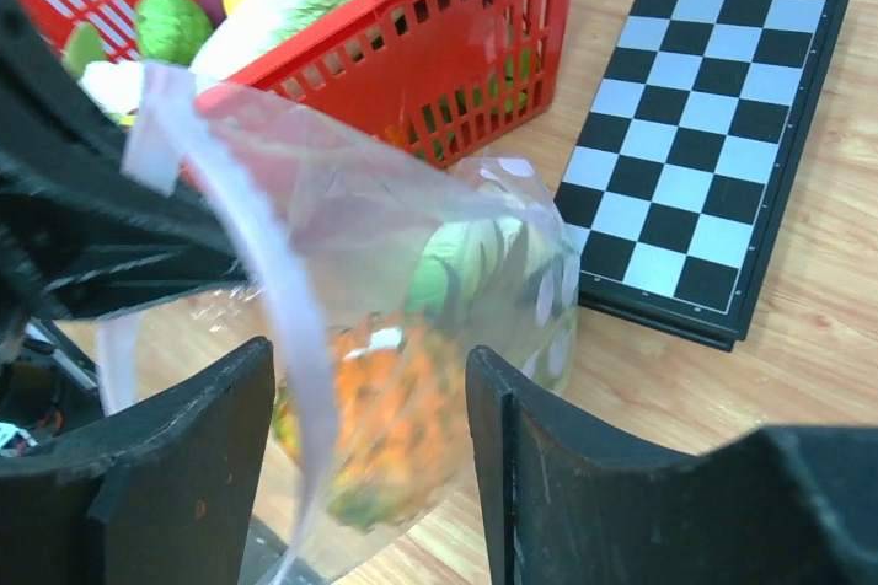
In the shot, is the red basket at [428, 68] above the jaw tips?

yes

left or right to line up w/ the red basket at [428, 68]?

right

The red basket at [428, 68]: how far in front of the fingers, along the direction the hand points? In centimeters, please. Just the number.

28.3

